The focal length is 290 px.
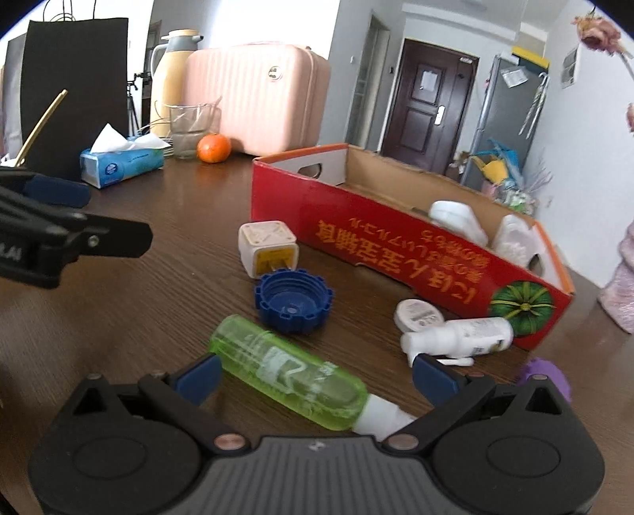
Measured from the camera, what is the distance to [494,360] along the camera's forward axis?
0.205 metres

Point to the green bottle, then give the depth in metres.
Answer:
(288, 374), 0.137 metres

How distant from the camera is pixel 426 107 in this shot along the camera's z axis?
11.989 ft

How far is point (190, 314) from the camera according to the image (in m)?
0.196

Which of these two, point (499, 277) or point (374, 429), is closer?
point (374, 429)

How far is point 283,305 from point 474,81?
4727 mm

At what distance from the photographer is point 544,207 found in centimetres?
135.8

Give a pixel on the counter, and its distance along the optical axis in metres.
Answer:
[131, 313], 0.185 metres

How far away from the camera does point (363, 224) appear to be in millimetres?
247

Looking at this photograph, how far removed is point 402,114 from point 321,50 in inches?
90.03

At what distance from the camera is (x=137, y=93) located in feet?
6.217

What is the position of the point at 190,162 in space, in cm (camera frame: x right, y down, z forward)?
(-23.8, -23.1, 48.1)

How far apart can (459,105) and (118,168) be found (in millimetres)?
4590

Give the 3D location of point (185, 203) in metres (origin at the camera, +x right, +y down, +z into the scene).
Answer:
(-0.168, -0.106, 0.338)

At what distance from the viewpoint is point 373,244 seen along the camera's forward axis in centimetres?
25.1

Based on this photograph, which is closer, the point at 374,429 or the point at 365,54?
the point at 374,429

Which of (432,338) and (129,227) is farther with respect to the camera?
(432,338)

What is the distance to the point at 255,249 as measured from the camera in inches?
8.65

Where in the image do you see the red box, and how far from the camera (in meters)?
(400, 254), 0.243 meters

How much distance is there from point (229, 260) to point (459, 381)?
8.50 inches
